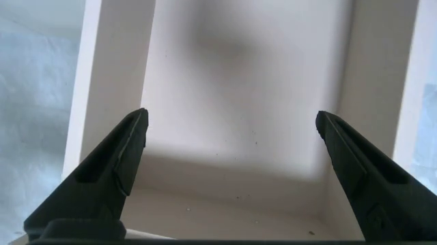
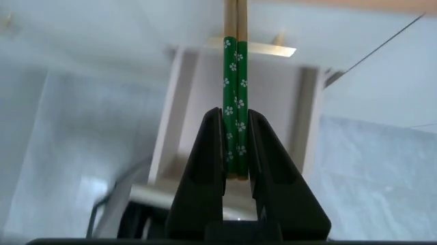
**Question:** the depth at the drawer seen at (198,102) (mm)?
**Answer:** ~679 millimeters

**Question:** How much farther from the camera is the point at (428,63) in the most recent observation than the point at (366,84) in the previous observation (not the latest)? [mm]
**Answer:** 63 millimeters

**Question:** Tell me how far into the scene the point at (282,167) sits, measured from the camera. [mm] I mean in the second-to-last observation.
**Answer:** ~364 millimeters

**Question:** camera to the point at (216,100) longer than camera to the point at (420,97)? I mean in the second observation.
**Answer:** Yes

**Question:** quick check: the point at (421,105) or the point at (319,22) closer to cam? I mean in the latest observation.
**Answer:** The point at (319,22)

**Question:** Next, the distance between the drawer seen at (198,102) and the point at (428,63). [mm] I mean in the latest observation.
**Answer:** ~511 millimeters

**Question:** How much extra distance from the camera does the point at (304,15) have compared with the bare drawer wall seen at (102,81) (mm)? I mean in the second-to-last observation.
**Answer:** ~52 millimeters

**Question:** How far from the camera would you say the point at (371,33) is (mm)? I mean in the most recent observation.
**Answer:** ~301 millimeters

